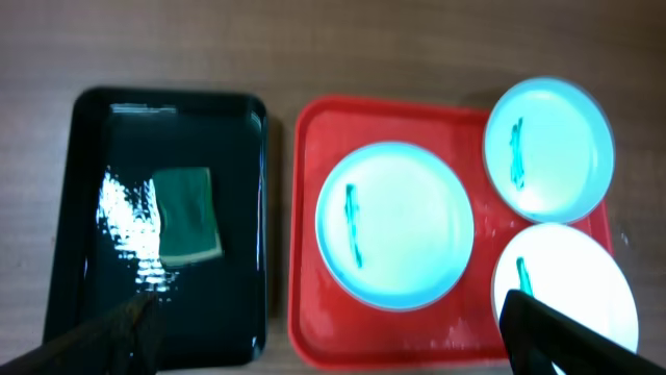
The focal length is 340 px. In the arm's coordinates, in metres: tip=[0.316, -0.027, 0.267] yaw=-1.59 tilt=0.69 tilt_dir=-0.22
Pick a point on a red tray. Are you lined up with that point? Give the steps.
Red tray: at (350, 336)
Going straight down, the gripper lands at: (289, 275)
Error right in the picture ≈ 0.068 m
Error up in the picture ≈ -0.065 m
Picture right, in the arm's axes = (cos(yaw), sin(yaw)) = (cos(-1.59), sin(-1.59)) = (-0.019, -1.000)
Picture up, in the arm's axes = (-sin(yaw), cos(yaw)) = (1.000, -0.019)
Move = error right * picture right + error up * picture up = 0.068 * (-0.019, -1.000) + (-0.065) * (1.000, -0.019) = (-0.066, -0.067) m
New position = tip + move = (0.316, -0.027) + (-0.066, -0.067) = (0.250, -0.094) m
Length of the move = sqrt((-0.066)^2 + (-0.067)^2) = 0.094 m
Lined up (within 0.02 m)? 0.094 >= 0.02, so no
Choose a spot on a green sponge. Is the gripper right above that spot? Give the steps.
Green sponge: at (190, 245)
Going straight down, the gripper lands at: (289, 275)
Error right in the picture ≈ -0.096 m
Error up in the picture ≈ 0.027 m
Picture right, in the arm's axes = (cos(yaw), sin(yaw)) = (cos(-1.59), sin(-1.59)) = (-0.019, -1.000)
Picture up, in the arm's axes = (-sin(yaw), cos(yaw)) = (1.000, -0.019)
Move = error right * picture right + error up * picture up = -0.096 * (-0.019, -1.000) + 0.027 * (1.000, -0.019) = (0.029, 0.095) m
New position = tip + move = (0.316, -0.027) + (0.029, 0.095) = (0.345, 0.068) m
Length of the move = sqrt(0.029^2 + 0.095^2) = 0.099 m
Lined up (within 0.02 m)? 0.099 >= 0.02, so no
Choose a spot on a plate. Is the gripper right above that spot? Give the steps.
Plate: at (393, 222)
Going straight down, the gripper lands at: (289, 275)
Error right in the picture ≈ 0.119 m
Error up in the picture ≈ 0.060 m
Picture right, in the arm's axes = (cos(yaw), sin(yaw)) = (cos(-1.59), sin(-1.59)) = (-0.019, -1.000)
Picture up, in the arm's axes = (-sin(yaw), cos(yaw)) = (1.000, -0.019)
Move = error right * picture right + error up * picture up = 0.119 * (-0.019, -1.000) + 0.060 * (1.000, -0.019) = (0.058, -0.120) m
New position = tip + move = (0.316, -0.027) + (0.058, -0.120) = (0.374, -0.147) m
Length of the move = sqrt(0.058^2 + (-0.120)^2) = 0.133 m
Lined up (within 0.02 m)? 0.133 >= 0.02, so no
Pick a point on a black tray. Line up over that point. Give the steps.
Black tray: at (147, 130)
Going straight down, the gripper lands at: (289, 275)
Error right in the picture ≈ -0.159 m
Error up in the picture ≈ 0.149 m
Picture right, in the arm's axes = (cos(yaw), sin(yaw)) = (cos(-1.59), sin(-1.59)) = (-0.019, -1.000)
Picture up, in the arm's axes = (-sin(yaw), cos(yaw)) = (1.000, -0.019)
Move = error right * picture right + error up * picture up = -0.159 * (-0.019, -1.000) + 0.149 * (1.000, -0.019) = (0.152, 0.156) m
New position = tip + move = (0.316, -0.027) + (0.152, 0.156) = (0.468, 0.129) m
Length of the move = sqrt(0.152^2 + 0.156^2) = 0.218 m
Already lined up (within 0.02 m)? 0.218 >= 0.02, so no
